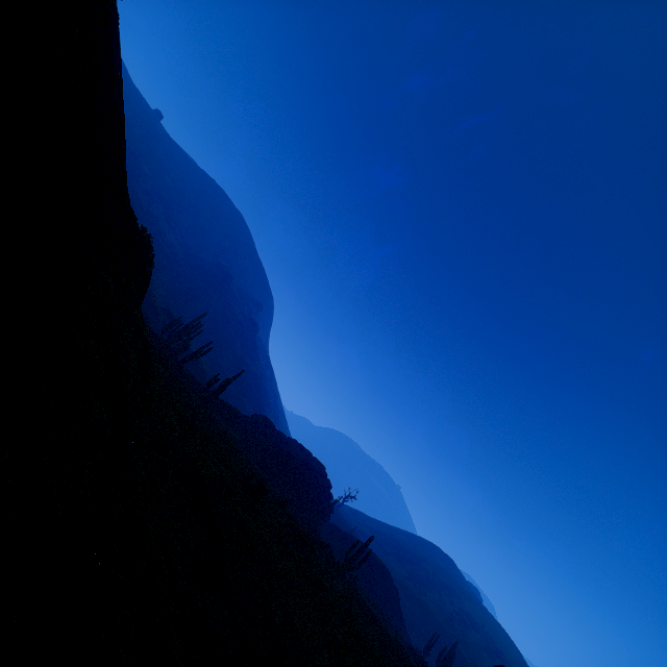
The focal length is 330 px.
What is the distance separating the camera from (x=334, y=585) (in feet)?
45.9

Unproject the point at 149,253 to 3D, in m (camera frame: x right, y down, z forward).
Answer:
(-5.46, -2.36, 9.89)

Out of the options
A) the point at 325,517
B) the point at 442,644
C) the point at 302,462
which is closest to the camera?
the point at 302,462

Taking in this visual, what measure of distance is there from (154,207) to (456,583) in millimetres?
108911

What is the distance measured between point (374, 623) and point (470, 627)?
65.2 meters

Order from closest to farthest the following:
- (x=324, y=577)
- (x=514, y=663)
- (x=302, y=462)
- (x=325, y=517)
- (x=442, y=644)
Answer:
(x=324, y=577)
(x=302, y=462)
(x=325, y=517)
(x=442, y=644)
(x=514, y=663)

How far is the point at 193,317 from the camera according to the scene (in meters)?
66.4

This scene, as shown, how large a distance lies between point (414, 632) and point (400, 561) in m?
16.4

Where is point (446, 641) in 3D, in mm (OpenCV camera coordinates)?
(18203, 49577, 53688)

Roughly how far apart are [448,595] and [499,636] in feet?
41.6

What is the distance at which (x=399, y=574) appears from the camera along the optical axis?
6397 cm

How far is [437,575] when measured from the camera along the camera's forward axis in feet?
234

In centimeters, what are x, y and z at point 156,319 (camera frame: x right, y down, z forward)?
(-2476, -197, 4675)

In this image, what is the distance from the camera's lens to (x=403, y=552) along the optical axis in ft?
242

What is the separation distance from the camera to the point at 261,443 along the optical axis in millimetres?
34375

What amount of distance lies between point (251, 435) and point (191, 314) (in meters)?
39.4

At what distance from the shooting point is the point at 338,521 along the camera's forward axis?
65688mm

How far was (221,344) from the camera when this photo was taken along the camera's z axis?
69.4m

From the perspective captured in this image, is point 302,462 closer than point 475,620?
Yes

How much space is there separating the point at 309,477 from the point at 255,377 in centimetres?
4402

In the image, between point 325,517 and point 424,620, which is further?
point 424,620

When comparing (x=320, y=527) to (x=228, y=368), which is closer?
(x=320, y=527)

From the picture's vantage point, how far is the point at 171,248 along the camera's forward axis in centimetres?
7369
